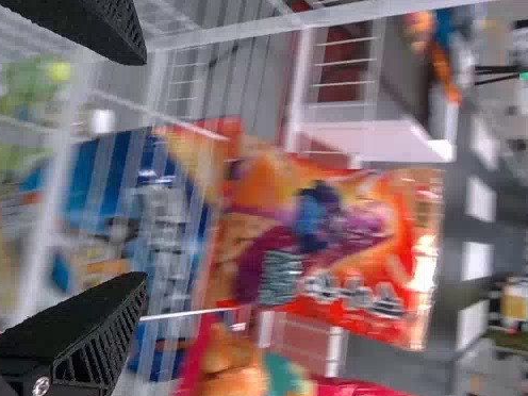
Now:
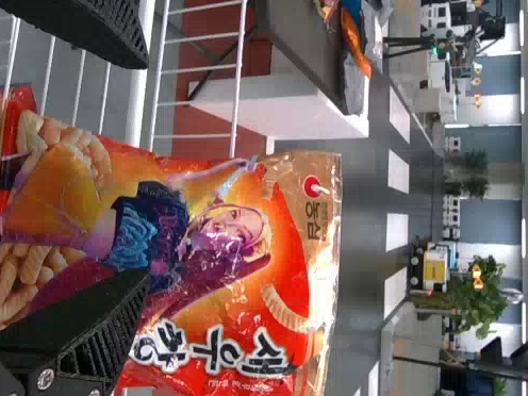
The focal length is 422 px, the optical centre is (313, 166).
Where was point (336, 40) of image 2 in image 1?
[426, 71]
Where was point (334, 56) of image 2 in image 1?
[424, 86]
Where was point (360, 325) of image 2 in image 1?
[433, 355]
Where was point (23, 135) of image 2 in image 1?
[240, 147]
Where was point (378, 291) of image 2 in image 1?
[453, 321]
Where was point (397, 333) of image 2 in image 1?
[473, 369]
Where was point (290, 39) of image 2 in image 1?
[385, 72]
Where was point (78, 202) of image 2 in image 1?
[275, 190]
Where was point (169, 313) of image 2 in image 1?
[326, 265]
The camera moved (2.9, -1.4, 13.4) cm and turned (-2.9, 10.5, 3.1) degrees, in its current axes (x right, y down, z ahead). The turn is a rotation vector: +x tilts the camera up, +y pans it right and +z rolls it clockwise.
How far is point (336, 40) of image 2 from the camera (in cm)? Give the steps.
Same point in image 1: (426, 71)
Lens distortion: small
Corrected for the turn = (426, 71) rotated by (2.9, -10.5, -3.1) degrees = (341, 48)
Shift in y = 48 - 40 = 8 px, too small to triangulate
Estimated depth: about 137.8 cm
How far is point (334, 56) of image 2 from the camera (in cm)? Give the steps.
Same point in image 1: (424, 86)
Lens distortion: small
Corrected for the turn = (424, 86) rotated by (2.9, -10.5, -3.1) degrees = (340, 63)
Shift in y = 63 - 56 = 7 px, too small to triangulate
Estimated depth: about 137.5 cm
